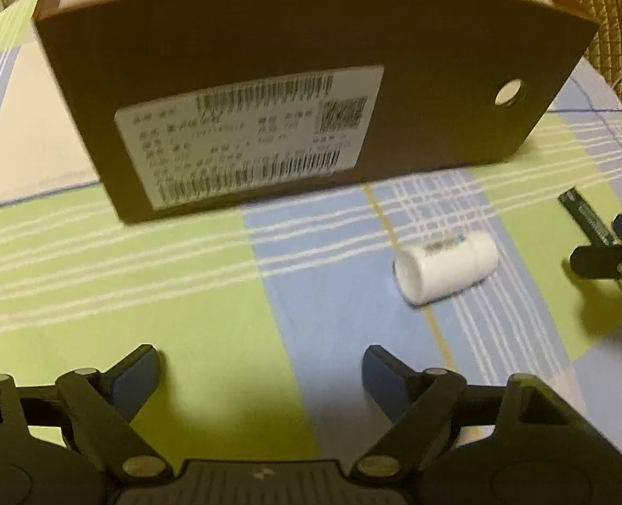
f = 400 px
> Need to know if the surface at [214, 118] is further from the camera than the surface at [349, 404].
no
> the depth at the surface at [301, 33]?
roughly 114 millimetres
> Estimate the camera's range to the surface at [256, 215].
roughly 194 millimetres
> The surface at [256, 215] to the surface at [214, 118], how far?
roughly 66 millimetres
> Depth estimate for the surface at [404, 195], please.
roughly 214 millimetres
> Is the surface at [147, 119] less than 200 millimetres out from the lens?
yes
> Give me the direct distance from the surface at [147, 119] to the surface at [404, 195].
roughly 140 millimetres
